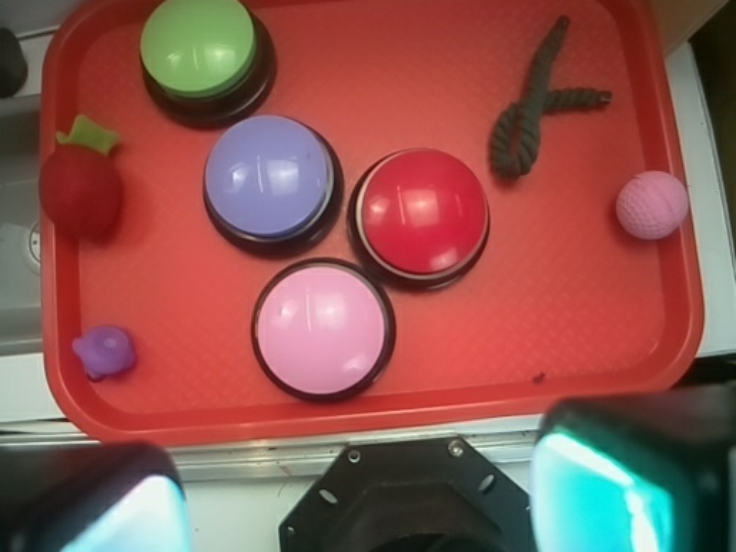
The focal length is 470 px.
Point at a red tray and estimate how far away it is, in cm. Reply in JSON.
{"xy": [648, 314], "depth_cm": 29.7}
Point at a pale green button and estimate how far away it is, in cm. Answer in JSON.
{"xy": [201, 49], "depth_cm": 28.5}
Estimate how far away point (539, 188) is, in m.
0.303
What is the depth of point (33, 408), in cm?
30.9
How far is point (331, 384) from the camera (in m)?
0.268
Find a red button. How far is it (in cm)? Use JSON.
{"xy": [420, 216], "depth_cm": 27.1}
